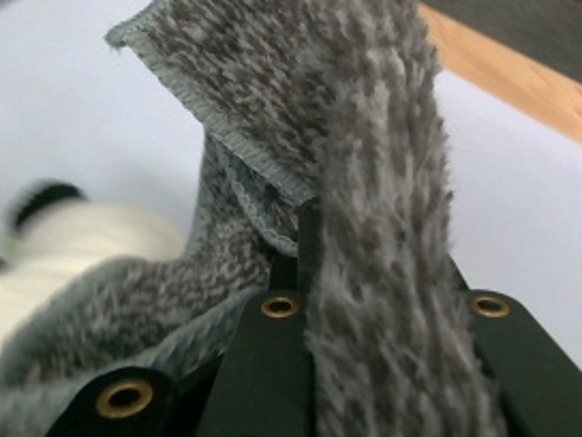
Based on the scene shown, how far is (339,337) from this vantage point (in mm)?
65

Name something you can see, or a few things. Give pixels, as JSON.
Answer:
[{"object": "grey knitted cloth", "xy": [337, 163]}]

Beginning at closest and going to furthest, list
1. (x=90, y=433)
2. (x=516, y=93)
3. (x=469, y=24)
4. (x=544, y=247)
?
(x=90, y=433)
(x=544, y=247)
(x=516, y=93)
(x=469, y=24)

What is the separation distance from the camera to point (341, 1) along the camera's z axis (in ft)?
0.269

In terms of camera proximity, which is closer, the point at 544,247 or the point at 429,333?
the point at 429,333

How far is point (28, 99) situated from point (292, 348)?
0.379 m

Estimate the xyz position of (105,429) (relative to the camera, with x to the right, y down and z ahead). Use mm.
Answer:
(-22, 25, 58)

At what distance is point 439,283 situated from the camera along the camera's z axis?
2.54 inches

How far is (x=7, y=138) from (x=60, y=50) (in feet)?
0.299

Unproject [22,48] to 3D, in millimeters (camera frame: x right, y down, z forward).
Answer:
(-224, -143, 397)

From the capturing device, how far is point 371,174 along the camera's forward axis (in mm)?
70

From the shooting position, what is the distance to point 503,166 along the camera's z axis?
296mm

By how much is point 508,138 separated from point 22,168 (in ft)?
1.113

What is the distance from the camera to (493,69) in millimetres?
360

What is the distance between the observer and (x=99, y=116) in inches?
13.95

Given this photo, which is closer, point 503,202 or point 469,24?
point 503,202

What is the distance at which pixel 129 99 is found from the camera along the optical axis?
1.178 ft
